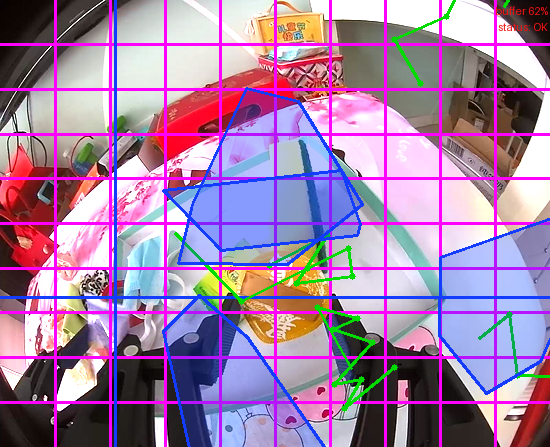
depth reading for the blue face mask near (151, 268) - 185mm
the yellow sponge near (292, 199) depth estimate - 131mm
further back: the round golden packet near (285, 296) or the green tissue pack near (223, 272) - the green tissue pack
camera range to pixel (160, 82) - 441mm
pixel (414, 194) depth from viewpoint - 196mm
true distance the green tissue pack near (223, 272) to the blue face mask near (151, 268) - 84mm
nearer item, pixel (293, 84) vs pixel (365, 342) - pixel (365, 342)
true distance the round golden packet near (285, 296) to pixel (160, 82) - 730mm
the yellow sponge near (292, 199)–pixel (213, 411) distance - 164mm
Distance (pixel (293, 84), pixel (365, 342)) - 593mm
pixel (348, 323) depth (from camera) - 86mm
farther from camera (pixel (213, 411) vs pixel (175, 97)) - pixel (175, 97)
